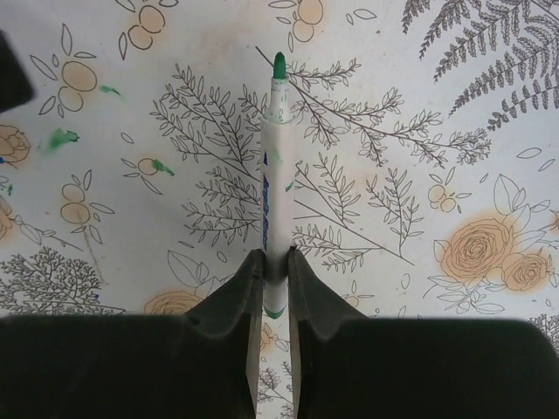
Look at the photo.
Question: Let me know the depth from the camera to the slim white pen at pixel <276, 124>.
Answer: About 11.2 cm.

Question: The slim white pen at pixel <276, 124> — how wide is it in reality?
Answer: About 1.1 cm.

